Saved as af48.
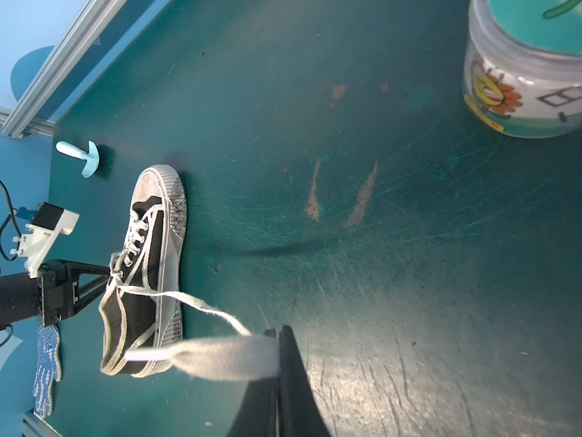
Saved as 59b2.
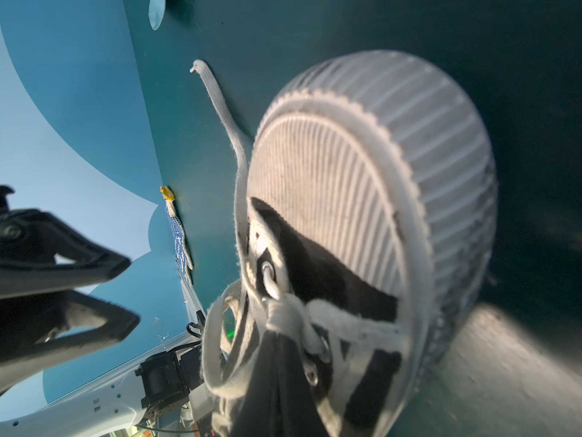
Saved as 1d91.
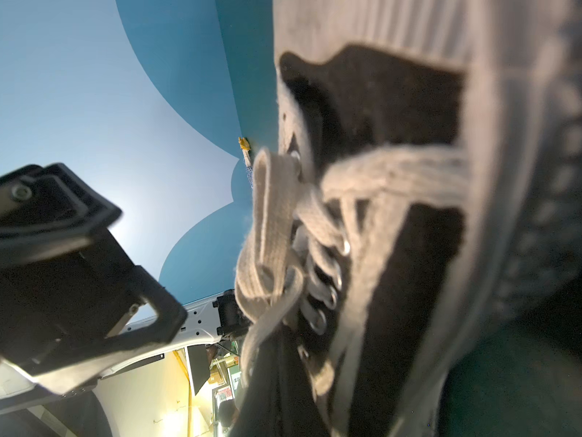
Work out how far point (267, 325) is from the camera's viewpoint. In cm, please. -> 8.5cm
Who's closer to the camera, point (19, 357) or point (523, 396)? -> Point (523, 396)
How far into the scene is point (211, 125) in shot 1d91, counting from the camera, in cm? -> 61.4cm
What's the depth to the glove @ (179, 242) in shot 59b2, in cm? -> 51.7cm
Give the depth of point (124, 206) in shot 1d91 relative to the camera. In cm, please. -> 66.0cm
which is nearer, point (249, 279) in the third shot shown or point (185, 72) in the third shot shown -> Point (249, 279) in the third shot shown
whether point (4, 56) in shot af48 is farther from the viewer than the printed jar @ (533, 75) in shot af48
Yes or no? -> Yes
